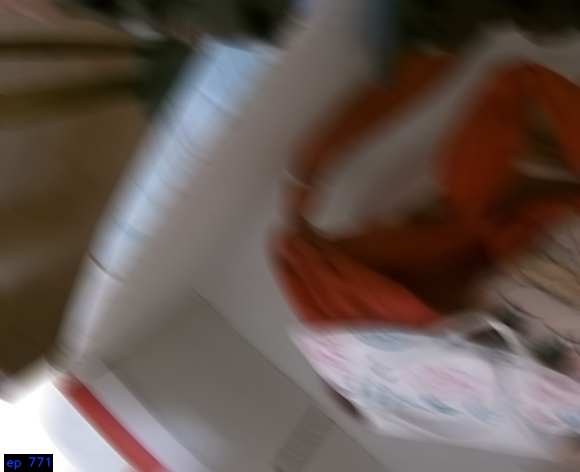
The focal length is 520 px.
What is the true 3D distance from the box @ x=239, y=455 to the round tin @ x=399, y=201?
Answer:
I'd say 14.3 centimetres.
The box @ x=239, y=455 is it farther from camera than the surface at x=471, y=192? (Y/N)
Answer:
Y.
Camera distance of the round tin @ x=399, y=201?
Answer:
The camera is 19.6 centimetres from the round tin @ x=399, y=201.
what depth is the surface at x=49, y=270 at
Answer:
Its depth is about 167.4 centimetres.
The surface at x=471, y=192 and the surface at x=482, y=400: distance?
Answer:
6.8 centimetres
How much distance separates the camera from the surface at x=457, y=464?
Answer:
The surface at x=457, y=464 sits about 26.0 centimetres away.
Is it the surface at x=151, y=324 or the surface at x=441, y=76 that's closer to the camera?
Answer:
The surface at x=441, y=76, it seems.
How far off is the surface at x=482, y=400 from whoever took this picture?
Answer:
14.5 centimetres from the camera.
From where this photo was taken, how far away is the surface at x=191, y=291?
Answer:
I'd say 27.0 centimetres.
